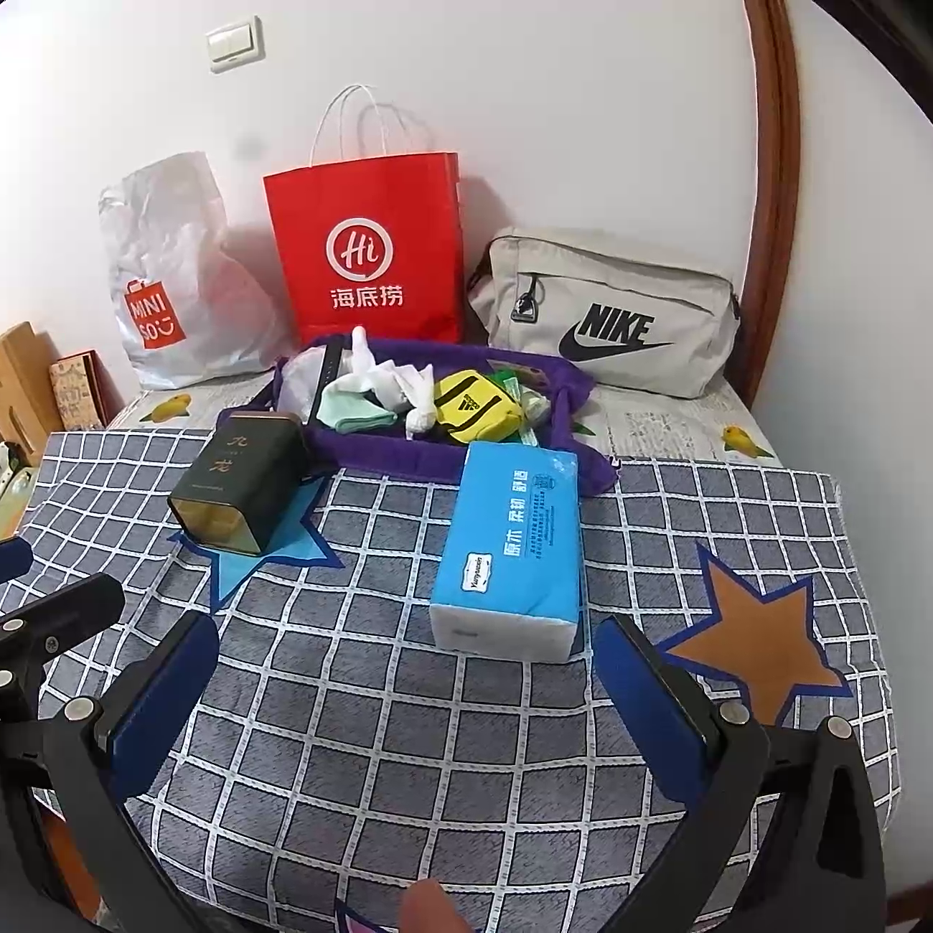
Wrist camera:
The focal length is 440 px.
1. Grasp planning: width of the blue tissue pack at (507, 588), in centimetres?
I'd say 8.7 centimetres.
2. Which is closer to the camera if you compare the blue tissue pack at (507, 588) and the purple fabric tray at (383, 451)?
The blue tissue pack, I think.
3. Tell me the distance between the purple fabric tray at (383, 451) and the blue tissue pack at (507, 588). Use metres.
About 0.191 metres apart.
